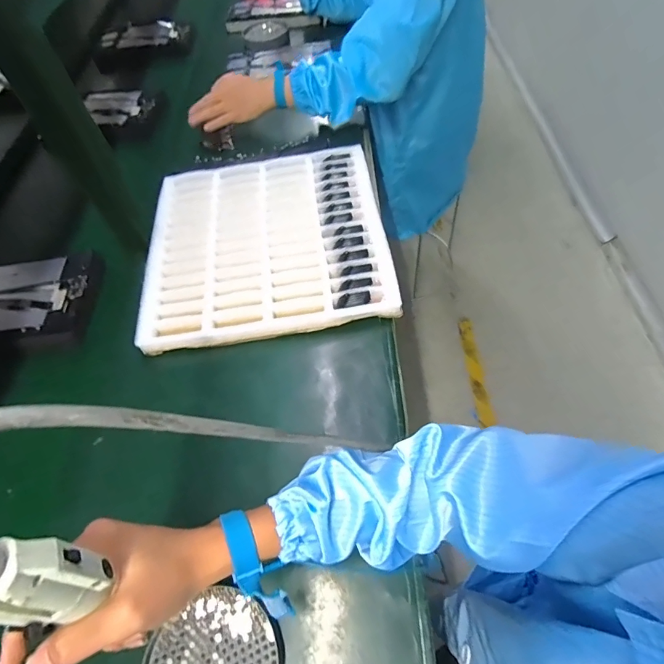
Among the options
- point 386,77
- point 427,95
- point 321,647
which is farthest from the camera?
point 427,95

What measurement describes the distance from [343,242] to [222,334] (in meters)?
0.21

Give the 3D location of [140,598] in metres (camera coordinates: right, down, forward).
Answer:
(-0.117, 0.162, 0.249)

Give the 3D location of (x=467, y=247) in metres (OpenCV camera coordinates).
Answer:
(0.474, -0.297, 1.433)

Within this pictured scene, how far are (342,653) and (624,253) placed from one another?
5.484 ft

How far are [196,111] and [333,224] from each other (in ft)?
1.25

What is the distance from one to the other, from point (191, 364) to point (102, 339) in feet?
0.47

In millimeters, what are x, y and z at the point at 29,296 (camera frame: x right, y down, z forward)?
(-437, -51, 592)

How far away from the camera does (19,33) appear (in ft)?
1.32

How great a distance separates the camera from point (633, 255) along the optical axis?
151.8 cm

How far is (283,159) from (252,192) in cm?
9.0

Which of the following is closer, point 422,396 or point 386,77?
point 386,77

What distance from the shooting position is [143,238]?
1.977 ft

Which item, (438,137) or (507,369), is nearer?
(438,137)

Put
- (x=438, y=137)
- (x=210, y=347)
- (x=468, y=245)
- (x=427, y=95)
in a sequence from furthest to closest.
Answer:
1. (x=468, y=245)
2. (x=438, y=137)
3. (x=427, y=95)
4. (x=210, y=347)

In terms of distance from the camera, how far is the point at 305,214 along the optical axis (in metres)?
0.62

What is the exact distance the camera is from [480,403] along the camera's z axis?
1276mm

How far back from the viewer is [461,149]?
40.72 inches

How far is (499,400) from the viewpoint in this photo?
1444 mm

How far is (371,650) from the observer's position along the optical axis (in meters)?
0.35

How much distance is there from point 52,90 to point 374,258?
40.7 cm

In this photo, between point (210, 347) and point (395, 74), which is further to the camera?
point (395, 74)

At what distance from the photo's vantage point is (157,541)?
0.924 feet
